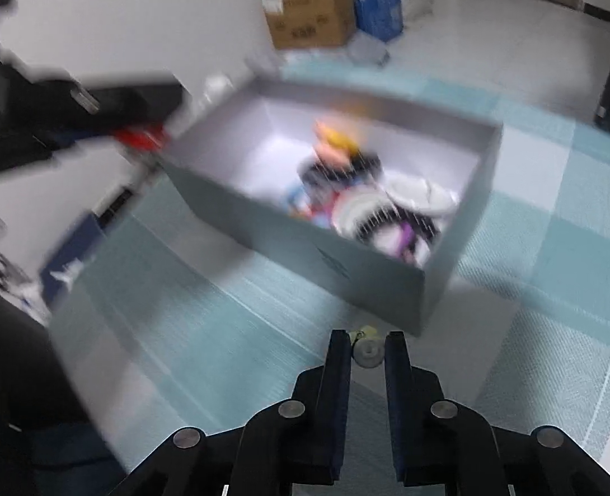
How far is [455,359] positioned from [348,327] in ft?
0.18

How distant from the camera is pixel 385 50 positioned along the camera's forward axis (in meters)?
1.07

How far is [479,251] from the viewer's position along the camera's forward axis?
6.80 inches

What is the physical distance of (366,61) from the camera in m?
1.02

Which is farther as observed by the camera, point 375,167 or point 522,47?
point 522,47

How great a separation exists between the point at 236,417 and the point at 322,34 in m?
1.12

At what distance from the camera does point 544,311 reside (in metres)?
0.14

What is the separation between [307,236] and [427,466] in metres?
0.10

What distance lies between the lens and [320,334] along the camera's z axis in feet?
0.56

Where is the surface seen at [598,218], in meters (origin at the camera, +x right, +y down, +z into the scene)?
(0.182, -0.020, 0.158)

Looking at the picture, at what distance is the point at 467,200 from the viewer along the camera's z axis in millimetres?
126

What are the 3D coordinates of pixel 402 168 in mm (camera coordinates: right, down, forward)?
(62, -51, 212)

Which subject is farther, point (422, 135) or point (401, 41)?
point (401, 41)

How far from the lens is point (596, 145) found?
0.623ft

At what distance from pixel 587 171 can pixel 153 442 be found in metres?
0.33

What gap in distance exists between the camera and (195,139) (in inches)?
8.72

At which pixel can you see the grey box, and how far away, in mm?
[304,223], 136 mm
